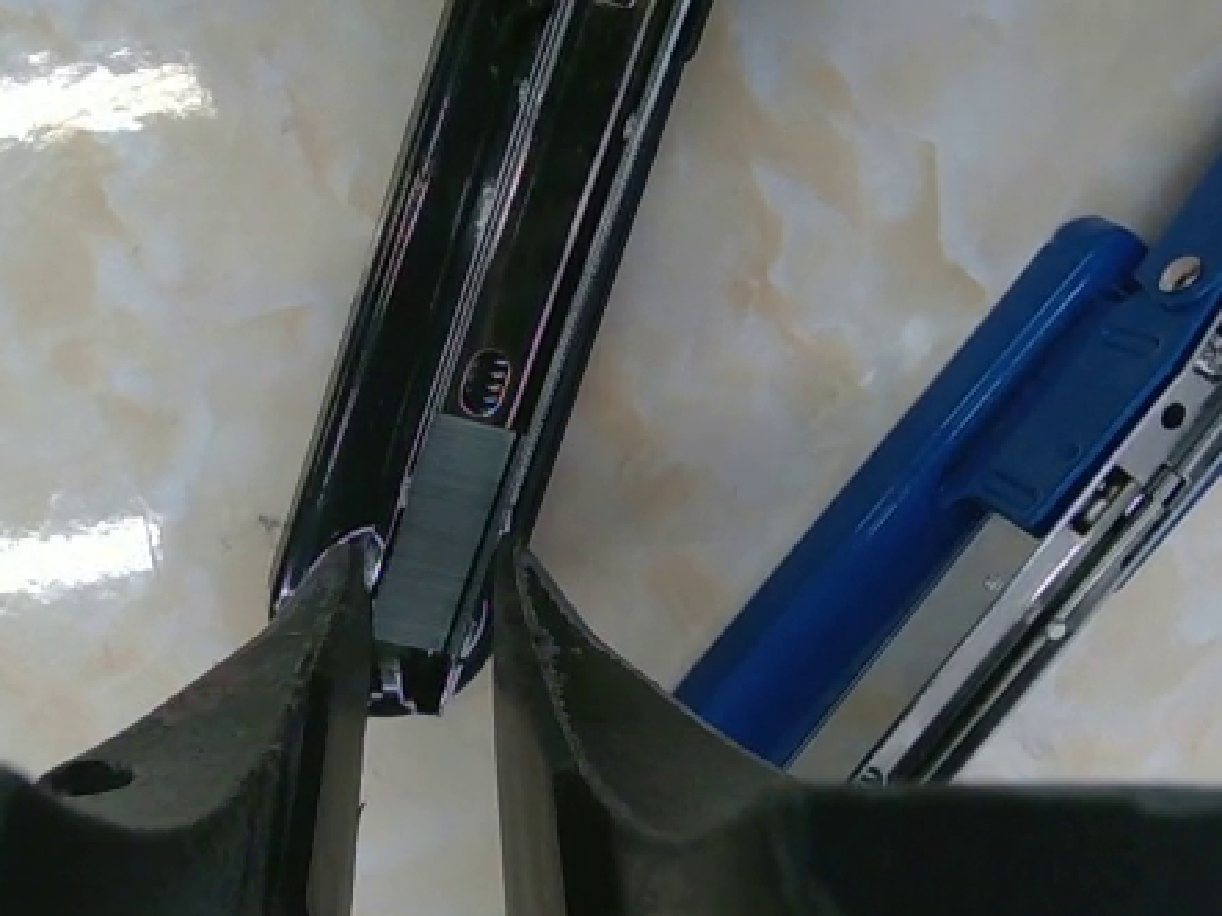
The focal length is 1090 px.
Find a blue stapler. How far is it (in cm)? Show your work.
Pixel: (1132, 362)
Edge pixels: (983, 322), (1195, 499)
Span in the image = √((1195 - 983)² + (499 - 322)²) = 276 px
Physical span ≈ 3.9 cm
Depth = focal length · physical span / span in the image = 1090 · 3.9 / 276 = 15.4 cm
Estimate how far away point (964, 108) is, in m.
0.163
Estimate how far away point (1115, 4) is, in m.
0.161
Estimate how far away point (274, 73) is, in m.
0.149
